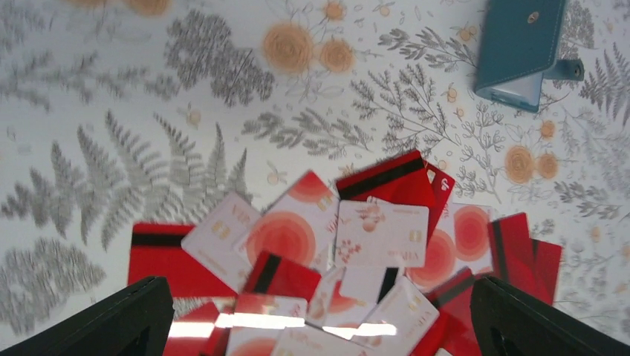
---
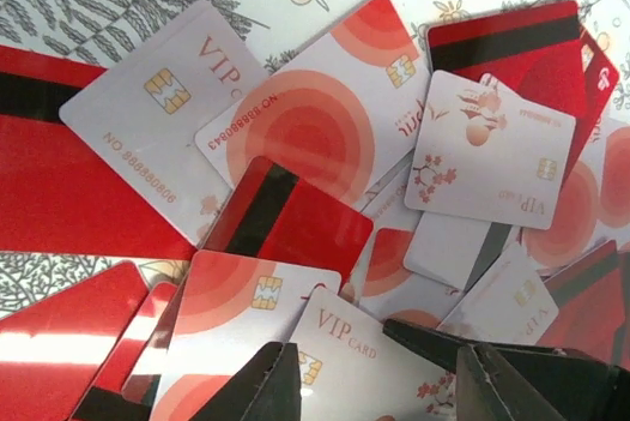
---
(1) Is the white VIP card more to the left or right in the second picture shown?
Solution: right
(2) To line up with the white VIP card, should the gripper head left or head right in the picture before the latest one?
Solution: left
